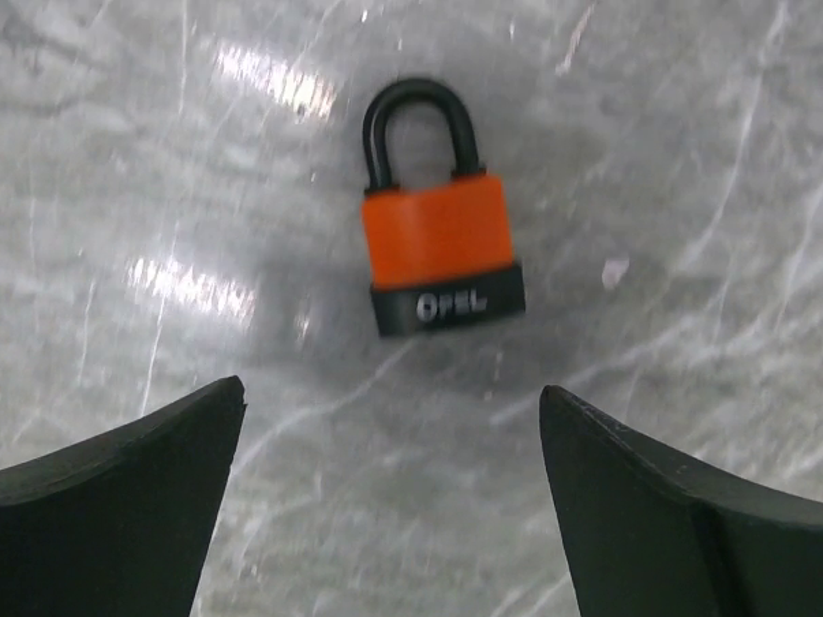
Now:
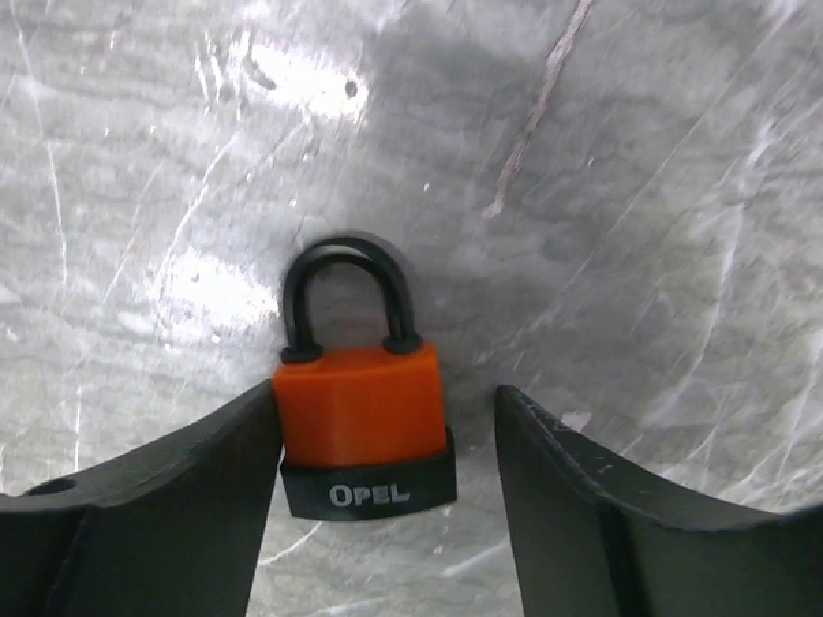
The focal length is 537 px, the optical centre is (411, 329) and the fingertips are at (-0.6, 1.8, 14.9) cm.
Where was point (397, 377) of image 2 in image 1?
[471, 195]
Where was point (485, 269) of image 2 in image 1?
[551, 121]
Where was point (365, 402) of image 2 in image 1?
[443, 219]
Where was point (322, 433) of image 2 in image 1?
[407, 252]
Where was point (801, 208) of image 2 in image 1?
[806, 81]
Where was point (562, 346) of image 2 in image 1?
[610, 196]
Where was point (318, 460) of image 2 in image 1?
[405, 278]
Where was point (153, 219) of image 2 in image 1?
[270, 57]
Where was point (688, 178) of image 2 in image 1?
[721, 48]
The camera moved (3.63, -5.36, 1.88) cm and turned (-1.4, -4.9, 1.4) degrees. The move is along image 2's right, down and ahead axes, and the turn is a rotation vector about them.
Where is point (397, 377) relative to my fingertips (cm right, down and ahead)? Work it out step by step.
In image 1: (471, 195)
Lens distortion: small
With the camera's turn undone = (471, 195) rotated by (1.4, 4.9, -1.4) degrees = (515, 177)
Shift in y = 177 - 377 = -200 px
Pixels from centre = 177 - 329 = -152 px
Depth = (focal length * move down - pixels from centre * move ahead) / shift = (537 * (-5.36) - (-152) * 1.88) / (-200) = (-2878.32 - (-285.76)) / (-200) = -2592.56 / (-200) = 13.0 cm
Right of the camera = (x - centre x) * depth / focal length = (397 - 411) * 13.0 / 537 = -0.3 cm
Down from the camera = (y - centre y) * depth / focal length = (377 - 329) * 13.0 / 537 = 1.2 cm
Offset = (right, down, depth) - fingertips = (-0.3, 1.2, 13.0) - (-0.6, 1.8, 14.9) = (0.3, -0.6, -1.9) cm
If I closed now, would that point be between the fingertips? no
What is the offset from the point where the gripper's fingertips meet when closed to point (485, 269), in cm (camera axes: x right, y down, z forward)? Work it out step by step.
In image 1: (551, 121)
Lens distortion: small
With the camera's turn undone = (551, 121) rotated by (1.4, 4.9, -1.4) degrees = (597, 96)
Shift in y = 96 - 269 = -173 px
Pixels from centre = 96 - 329 = -233 px
Depth = (focal length * move down - pixels from centre * move ahead) / shift = (537 * (-5.36) - (-233) * 1.88) / (-173) = (-2878.32 - (-438.04)) / (-173) = -2440.28 / (-173) = 14.1 cm
Right of the camera = (x - centre x) * depth / focal length = (485 - 411) * 14.1 / 537 = 1.9 cm
Down from the camera = (y - centre y) * depth / focal length = (269 - 329) * 14.1 / 537 = -1.6 cm
Offset = (right, down, depth) - fingertips = (1.9, -1.6, 14.1) - (-0.6, 1.8, 14.9) = (2.5, -3.4, -0.8) cm
If I closed now, would that point be between the fingertips? no
